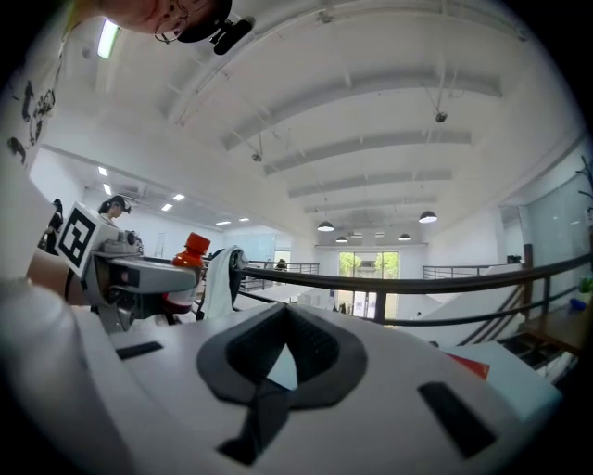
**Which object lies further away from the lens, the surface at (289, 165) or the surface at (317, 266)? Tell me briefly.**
It would be the surface at (317, 266).

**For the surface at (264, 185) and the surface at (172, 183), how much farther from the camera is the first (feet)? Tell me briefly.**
Depth difference is 6.8 feet.

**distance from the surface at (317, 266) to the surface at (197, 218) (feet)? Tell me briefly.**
Around 18.6 feet, point to point.

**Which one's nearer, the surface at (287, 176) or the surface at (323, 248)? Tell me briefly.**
The surface at (287, 176), I think.

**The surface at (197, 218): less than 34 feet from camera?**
yes

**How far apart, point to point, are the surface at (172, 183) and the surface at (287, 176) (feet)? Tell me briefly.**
Roughly 10.1 feet in a straight line.

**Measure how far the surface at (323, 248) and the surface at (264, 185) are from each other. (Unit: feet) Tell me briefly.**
roughly 12.7 feet

